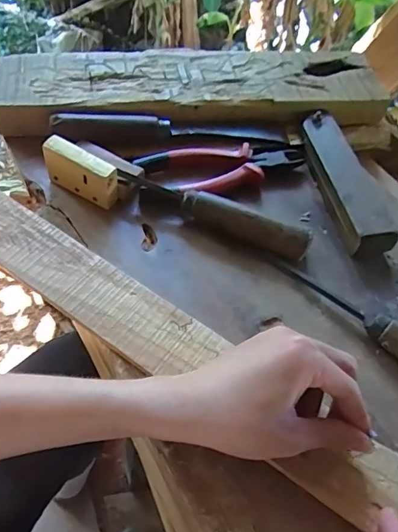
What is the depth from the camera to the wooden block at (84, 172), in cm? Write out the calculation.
Edge pixels: (42, 151), (117, 191)
Physical span across the view ≈ 8.5 cm
Apparent span = sqrt((117 - 42)^2 + (191 - 151)^2) = 85 px
Focal length ≈ 440 px
Depth = focal length * physical span / apparent span = 440 * 8.5 / 85 = 44.0 cm
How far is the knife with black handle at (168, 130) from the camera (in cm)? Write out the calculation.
Edge pixels: (50, 125), (286, 133)
Physical span across the view ≈ 26.2 cm
Apparent span = sqrt((286 - 50)^2 + (133 - 125)^2) = 236 px
Depth = focal length * physical span / apparent span = 440 * 26.2 / 236 = 48.8 cm
